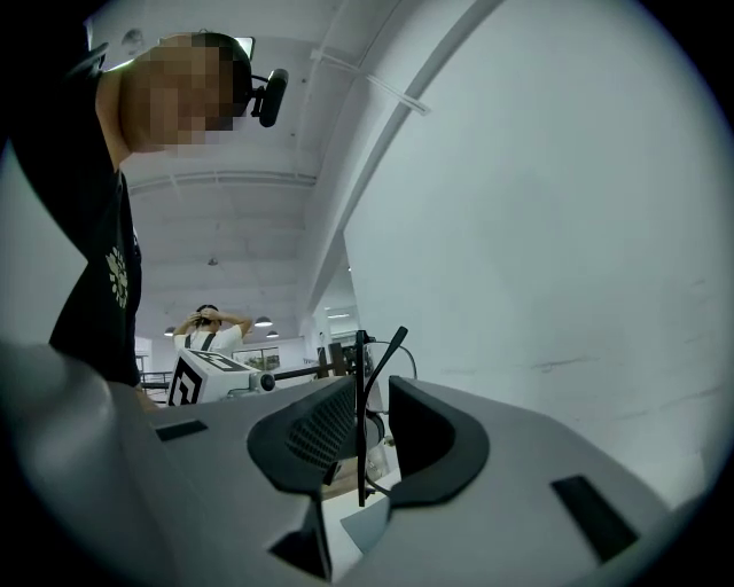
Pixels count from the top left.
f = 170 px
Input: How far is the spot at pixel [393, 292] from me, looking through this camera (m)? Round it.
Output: About 0.84 m
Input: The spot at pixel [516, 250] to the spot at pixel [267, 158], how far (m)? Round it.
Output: About 2.65 m
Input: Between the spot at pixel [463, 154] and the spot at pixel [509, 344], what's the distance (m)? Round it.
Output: About 0.58 m
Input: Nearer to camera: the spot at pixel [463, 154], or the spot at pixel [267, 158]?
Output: The spot at pixel [463, 154]
